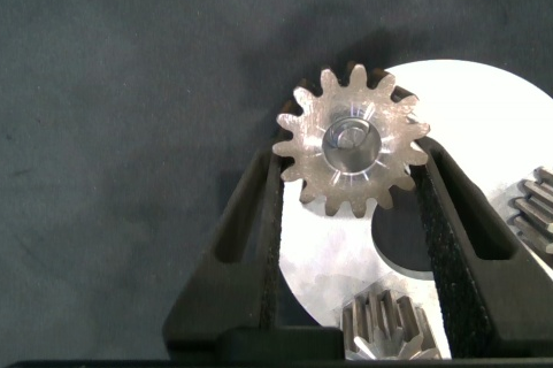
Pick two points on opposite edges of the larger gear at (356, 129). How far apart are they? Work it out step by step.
True span ≈ 3.7 cm
Endpoints: (323, 195), (385, 75)
Apparent span = √((385 - 323)² + (195 - 75)²) = 135 px
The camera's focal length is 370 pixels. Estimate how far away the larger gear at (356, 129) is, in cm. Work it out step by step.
Depth = focal length × true span / apparent span = 370 × 3.7 / 135 = 10.1 cm
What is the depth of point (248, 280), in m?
0.07
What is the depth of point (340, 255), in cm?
16.5
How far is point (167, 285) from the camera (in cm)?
18.4
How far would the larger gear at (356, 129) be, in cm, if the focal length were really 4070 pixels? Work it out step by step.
Depth = focal length × true span / apparent span = 4070 × 3.7 / 135 = 111.5 cm
